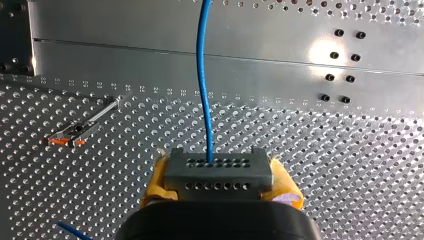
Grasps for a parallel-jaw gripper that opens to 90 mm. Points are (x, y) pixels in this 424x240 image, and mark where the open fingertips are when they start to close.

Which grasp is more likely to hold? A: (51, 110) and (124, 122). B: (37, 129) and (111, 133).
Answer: B

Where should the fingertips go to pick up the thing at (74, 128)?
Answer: [[38, 129], [110, 135]]

